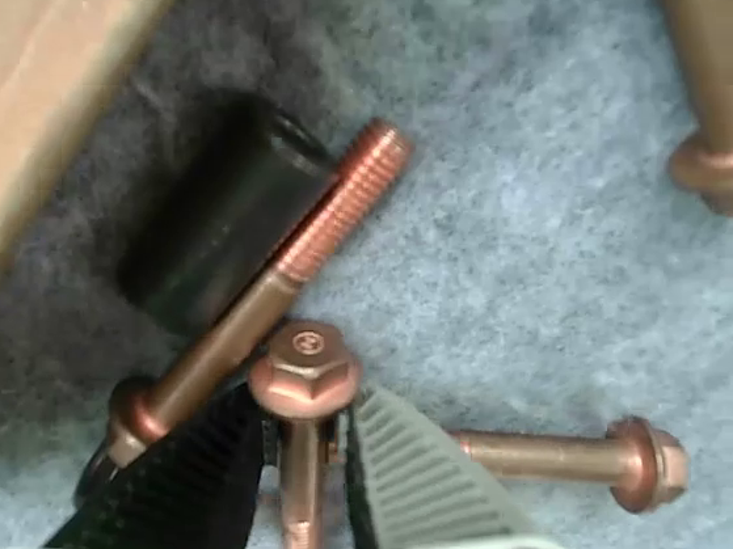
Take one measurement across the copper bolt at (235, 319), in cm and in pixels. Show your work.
Real span ≈ 7.5 cm
Endpoints: (111, 457), (402, 135)
Span in pixels = √((402 − 111)² + (457 − 135)²) = 434 px
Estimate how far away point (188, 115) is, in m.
0.089
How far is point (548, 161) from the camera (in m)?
0.096
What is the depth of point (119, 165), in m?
0.093
